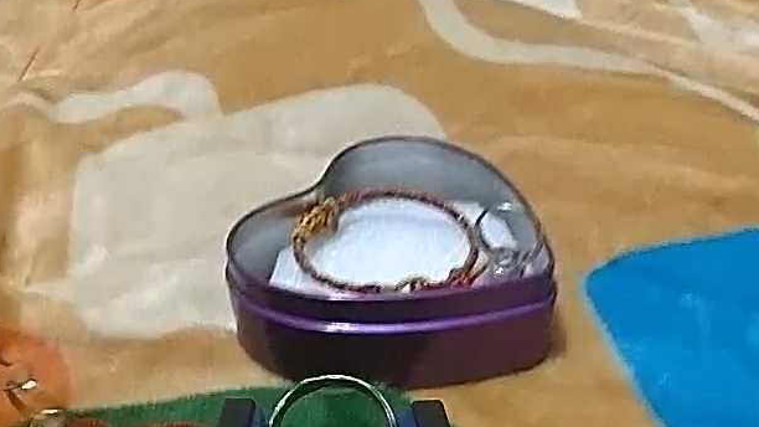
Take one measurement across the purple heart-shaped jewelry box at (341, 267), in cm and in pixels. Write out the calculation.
True span ≈ 9.6 cm
Opposite edges: (227, 277), (549, 249)
Span in pixels = √((549 - 227)² + (277 - 249)²) = 323 px
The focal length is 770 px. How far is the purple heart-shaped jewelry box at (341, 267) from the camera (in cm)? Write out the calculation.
Depth = focal length × true span / span in pixels = 770 × 9.6 / 323 = 22.9 cm
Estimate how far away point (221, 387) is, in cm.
23.4
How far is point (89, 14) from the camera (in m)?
0.57
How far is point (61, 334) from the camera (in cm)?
25.8
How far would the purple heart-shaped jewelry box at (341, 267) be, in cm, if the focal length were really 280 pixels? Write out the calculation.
Depth = focal length × true span / span in pixels = 280 × 9.6 / 323 = 8.3 cm
